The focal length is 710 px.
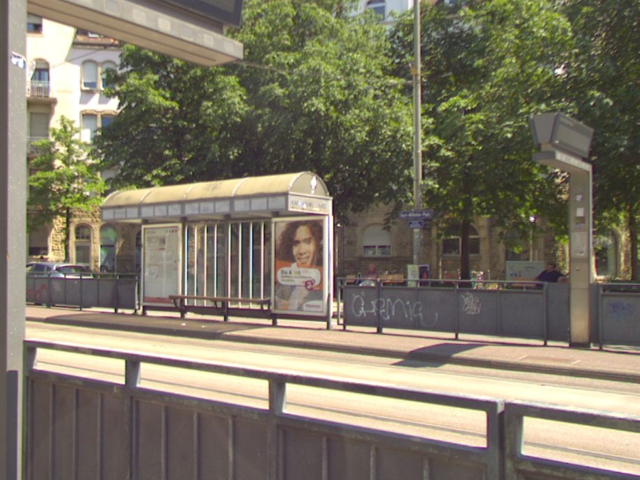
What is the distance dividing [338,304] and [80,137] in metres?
35.2

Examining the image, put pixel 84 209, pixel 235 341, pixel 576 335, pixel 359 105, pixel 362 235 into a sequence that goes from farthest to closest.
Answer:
pixel 362 235
pixel 84 209
pixel 359 105
pixel 235 341
pixel 576 335

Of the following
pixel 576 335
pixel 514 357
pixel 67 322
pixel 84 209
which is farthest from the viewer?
pixel 84 209

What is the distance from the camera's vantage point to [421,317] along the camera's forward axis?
41.4ft

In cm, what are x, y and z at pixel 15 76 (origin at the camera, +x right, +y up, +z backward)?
(-137, 72, -303)

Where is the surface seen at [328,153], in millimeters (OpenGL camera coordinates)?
(238, 2946, -25161)

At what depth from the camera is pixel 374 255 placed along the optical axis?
4451 centimetres

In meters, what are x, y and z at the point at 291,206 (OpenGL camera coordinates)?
(-0.53, 0.58, -12.56)

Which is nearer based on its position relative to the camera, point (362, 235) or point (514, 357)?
point (514, 357)

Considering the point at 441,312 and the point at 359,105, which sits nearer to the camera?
the point at 441,312

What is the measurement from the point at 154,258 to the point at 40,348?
16.5 feet

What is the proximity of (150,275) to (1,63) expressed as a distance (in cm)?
1351

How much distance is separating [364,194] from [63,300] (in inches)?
578

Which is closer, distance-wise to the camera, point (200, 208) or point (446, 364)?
point (446, 364)

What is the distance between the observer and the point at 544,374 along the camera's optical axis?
31.4 ft

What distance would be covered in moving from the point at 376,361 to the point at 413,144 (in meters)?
12.7

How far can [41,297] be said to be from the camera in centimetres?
1885

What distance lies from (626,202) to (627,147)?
106 inches

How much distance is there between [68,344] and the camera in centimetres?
1197

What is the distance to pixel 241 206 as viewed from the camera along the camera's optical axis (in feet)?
43.1

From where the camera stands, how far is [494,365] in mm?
9950

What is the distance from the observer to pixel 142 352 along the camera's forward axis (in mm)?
11178

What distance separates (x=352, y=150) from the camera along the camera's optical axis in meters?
25.8
